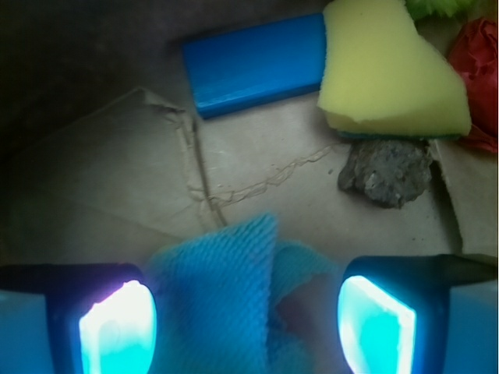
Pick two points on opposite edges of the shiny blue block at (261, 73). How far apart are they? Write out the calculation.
Physical span ≈ 3.2 cm
Edge pixels: (250, 27), (269, 102)
Span in the image = √((269 − 250)² + (102 − 27)²) = 77 px
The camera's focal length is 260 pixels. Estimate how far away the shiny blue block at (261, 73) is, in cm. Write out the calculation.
Depth = focal length × physical span / span in the image = 260 × 3.2 / 77 = 10.8 cm
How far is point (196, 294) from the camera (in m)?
0.09
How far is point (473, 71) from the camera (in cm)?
9.4
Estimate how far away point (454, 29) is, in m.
0.10
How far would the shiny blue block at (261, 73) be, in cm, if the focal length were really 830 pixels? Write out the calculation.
Depth = focal length × physical span / span in the image = 830 × 3.2 / 77 = 34.5 cm
